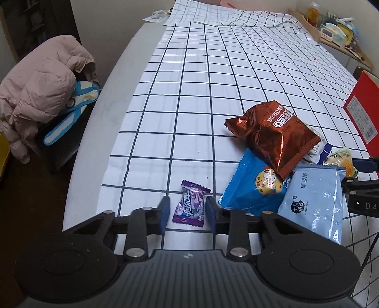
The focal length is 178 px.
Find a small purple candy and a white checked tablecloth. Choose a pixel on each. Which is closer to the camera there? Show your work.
Small purple candy: pixel (190, 205), depth ≈ 15.7 cm
White checked tablecloth: pixel (201, 82), depth ≈ 27.9 cm
Depths: 15.7 < 27.9
Answer: small purple candy
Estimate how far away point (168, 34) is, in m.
0.42
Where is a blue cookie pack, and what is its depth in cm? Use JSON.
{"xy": [251, 189], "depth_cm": 14.5}
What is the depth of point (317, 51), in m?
0.46
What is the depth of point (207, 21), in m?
0.48
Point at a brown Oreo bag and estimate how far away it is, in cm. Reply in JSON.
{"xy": [277, 133], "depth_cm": 15.4}
